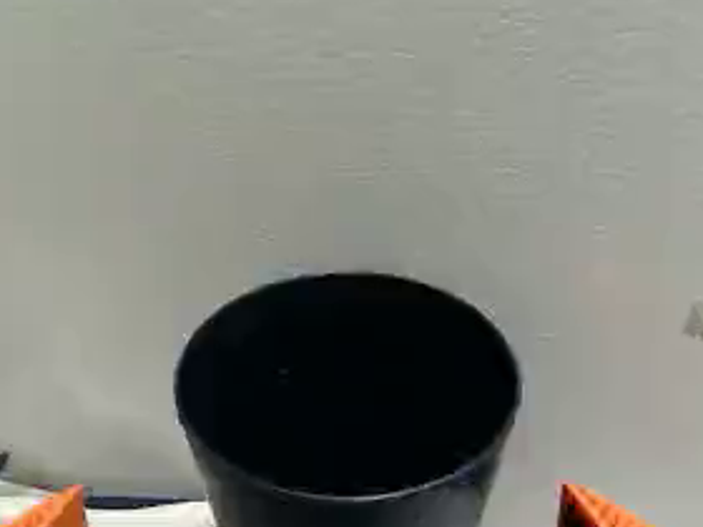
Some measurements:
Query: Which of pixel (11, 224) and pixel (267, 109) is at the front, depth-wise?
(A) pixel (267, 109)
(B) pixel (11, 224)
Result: A
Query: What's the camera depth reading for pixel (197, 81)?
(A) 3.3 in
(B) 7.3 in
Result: B
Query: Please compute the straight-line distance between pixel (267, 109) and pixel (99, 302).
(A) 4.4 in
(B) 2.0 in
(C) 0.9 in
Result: A
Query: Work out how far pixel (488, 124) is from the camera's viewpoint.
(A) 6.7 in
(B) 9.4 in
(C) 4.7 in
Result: A
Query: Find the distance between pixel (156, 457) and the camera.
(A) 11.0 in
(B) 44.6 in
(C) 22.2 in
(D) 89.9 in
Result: A
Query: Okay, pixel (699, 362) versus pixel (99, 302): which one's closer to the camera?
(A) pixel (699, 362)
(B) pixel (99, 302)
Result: A
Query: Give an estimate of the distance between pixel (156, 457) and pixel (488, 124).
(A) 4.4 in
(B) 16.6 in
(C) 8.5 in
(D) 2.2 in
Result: C
